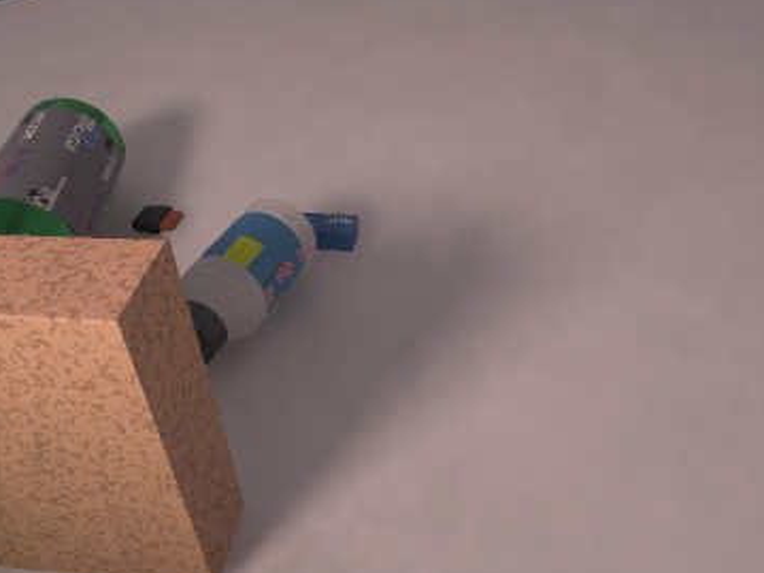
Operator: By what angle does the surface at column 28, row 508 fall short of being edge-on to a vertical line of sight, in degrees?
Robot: 0 deg
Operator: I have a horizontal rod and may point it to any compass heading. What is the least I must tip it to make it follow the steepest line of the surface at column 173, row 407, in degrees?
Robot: 90 deg
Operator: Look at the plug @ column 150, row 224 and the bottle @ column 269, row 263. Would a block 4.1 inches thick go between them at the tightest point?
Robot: no
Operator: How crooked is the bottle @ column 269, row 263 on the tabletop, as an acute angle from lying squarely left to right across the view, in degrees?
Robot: 68 deg
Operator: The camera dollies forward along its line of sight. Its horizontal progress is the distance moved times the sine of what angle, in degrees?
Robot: 51 deg
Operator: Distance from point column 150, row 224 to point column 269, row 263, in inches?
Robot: 5.0 inches
